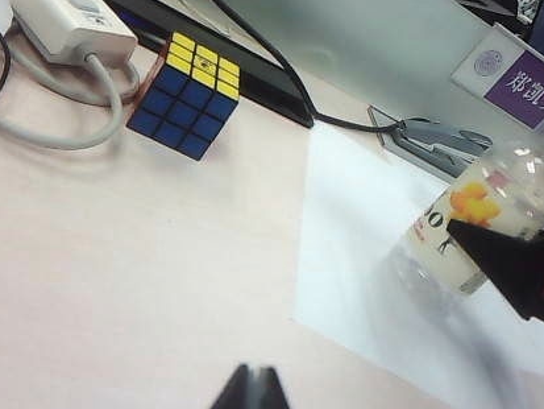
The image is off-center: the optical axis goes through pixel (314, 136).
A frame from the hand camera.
Input: Using camera axes x forward, y left, z up, what displacement in cm would take the gripper's fingertips to the bottle?
Output: (34.5, -15.4, 0.0)
Input: Locate the white power strip relative to the gripper fingertips. Express the answer as x, y, z in cm on the camera axes x forward, y left, z up.
Output: (29.9, 15.5, 11.7)
